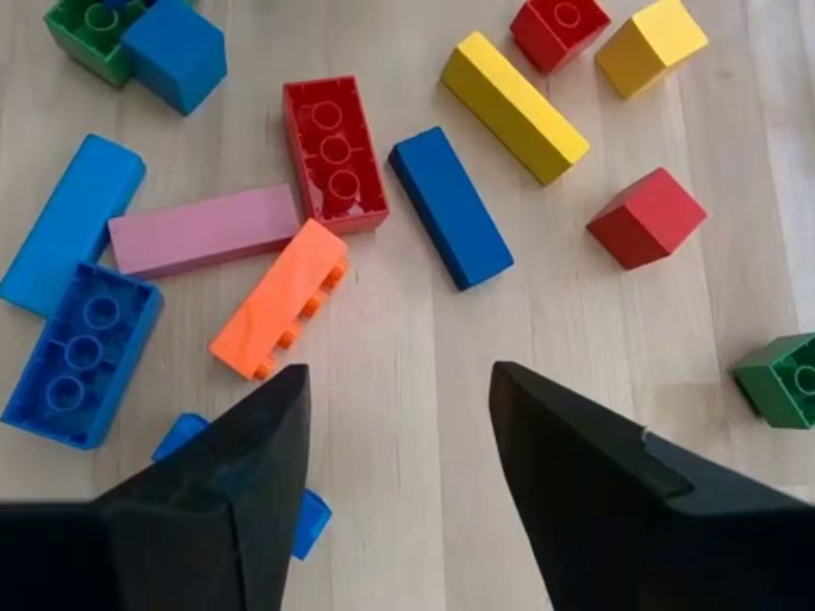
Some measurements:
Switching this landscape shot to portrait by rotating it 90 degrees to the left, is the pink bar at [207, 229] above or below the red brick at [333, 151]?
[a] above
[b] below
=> [b] below
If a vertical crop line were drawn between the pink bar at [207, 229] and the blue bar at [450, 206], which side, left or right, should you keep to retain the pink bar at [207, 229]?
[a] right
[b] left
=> [b] left
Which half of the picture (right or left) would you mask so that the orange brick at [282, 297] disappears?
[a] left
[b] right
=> [a] left
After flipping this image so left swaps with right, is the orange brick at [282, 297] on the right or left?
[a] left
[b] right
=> [b] right
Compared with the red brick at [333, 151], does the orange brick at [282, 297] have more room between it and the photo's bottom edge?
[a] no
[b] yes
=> [a] no
